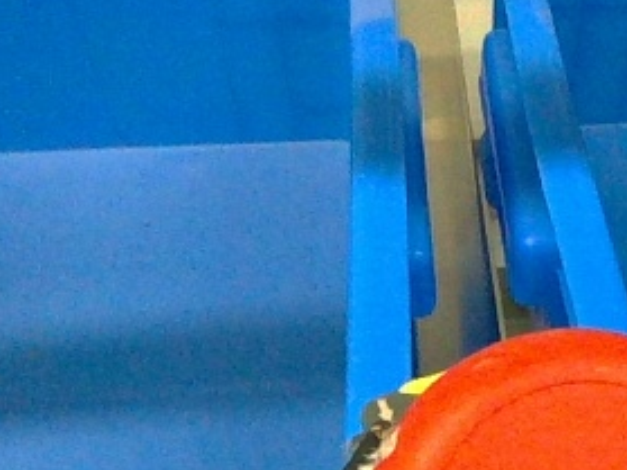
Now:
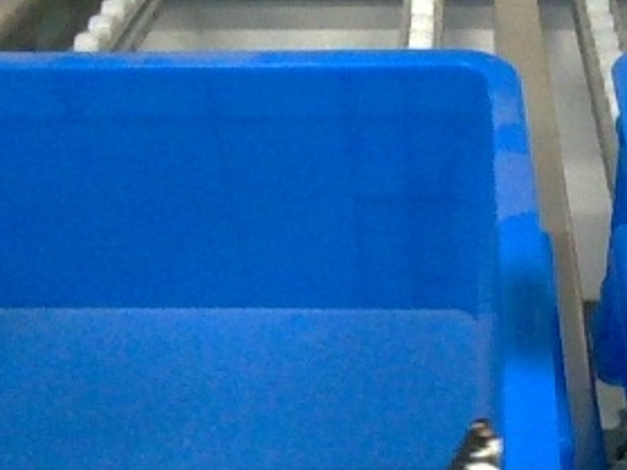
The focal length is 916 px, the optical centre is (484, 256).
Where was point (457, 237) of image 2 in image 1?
[332, 60]
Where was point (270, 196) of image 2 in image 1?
[123, 22]
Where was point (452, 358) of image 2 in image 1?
[336, 190]
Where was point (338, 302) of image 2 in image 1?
[212, 137]
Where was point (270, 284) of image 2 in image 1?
[136, 120]
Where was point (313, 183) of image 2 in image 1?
[168, 5]
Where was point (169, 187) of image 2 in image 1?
[7, 15]
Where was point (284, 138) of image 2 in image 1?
out of view
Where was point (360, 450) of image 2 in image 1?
[241, 287]
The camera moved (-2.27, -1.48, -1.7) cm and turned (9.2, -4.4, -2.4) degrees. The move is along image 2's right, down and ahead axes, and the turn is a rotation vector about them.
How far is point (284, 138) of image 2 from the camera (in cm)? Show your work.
Same point in image 1: out of view, so can't triangulate
Depth: about 43.2 cm
